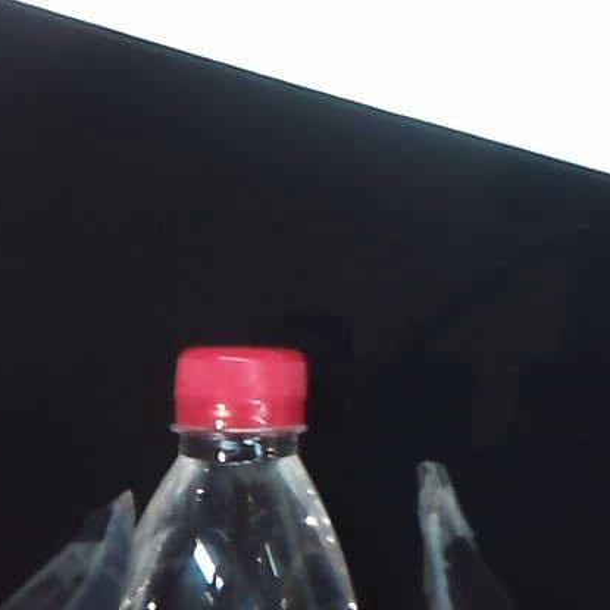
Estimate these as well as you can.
Q: Q: in the gripper frame, how should the end effector translate to align with the bottle in m? Use a full sentence.
A: Pointing the fingers straight at the bottle calls for a shift of 0.012 meters to the left and 0.053 meters down.
